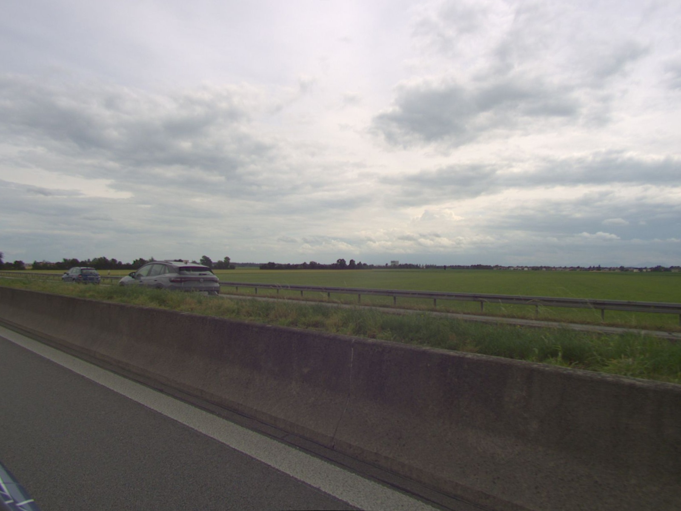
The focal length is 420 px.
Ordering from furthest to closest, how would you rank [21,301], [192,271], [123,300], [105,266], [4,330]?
[105,266], [192,271], [21,301], [4,330], [123,300]

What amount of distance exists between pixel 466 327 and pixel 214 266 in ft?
23.2

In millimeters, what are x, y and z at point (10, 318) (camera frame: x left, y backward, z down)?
(8054, -10139, 1490)

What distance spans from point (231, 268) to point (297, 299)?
5732 mm

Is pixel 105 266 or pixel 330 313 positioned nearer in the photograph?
pixel 330 313

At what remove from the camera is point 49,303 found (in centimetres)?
862

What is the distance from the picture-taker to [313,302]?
6.20 metres

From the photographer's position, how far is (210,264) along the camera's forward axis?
39.0ft

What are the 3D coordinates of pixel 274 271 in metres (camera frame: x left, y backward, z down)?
(1.81, -11.62, 0.41)

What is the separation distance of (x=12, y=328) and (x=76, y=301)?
3.42 meters

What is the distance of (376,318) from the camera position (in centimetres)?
1358

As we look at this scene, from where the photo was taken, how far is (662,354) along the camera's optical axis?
2.86 meters

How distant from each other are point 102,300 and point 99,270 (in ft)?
80.4

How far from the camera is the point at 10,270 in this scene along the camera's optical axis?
7517 cm

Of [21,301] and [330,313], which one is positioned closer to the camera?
[21,301]

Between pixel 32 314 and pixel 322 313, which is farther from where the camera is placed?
pixel 322 313

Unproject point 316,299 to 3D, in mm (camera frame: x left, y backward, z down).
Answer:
(308, -5509, 556)

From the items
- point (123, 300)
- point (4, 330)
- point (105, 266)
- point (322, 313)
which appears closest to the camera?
point (123, 300)

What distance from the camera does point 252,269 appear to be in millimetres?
10994

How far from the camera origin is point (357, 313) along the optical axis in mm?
15342

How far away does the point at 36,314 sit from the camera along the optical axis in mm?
9113

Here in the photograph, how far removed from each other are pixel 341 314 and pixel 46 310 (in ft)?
29.4

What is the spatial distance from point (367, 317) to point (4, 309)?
33.4 feet
